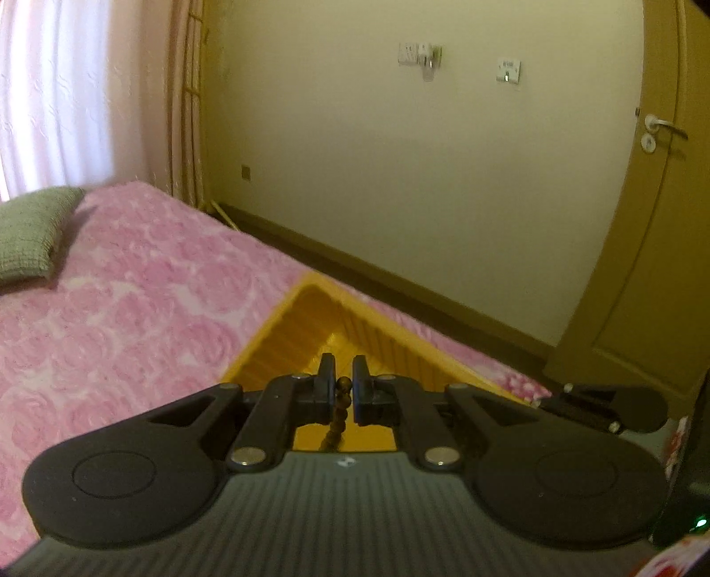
The depth of the yellow tray at (x=284, y=337) is 0.31 meters.
From the viewpoint of this photo, pixel (x=424, y=25) is 0.95 meters away.
Of pixel (x=166, y=239) and pixel (x=223, y=154), the more distant from the viewpoint is pixel (x=223, y=154).
Along the camera's viewing axis, pixel (x=506, y=347) is 1.32 meters out.
The depth of pixel (x=456, y=205) is 1.23 meters.
The distance of the yellow tray at (x=284, y=337) from pixel (x=166, y=239) is about 0.52 meters.
Along the camera's viewing axis, pixel (x=173, y=48) is 1.29 meters out.
The depth of pixel (x=298, y=145) is 1.56 meters.
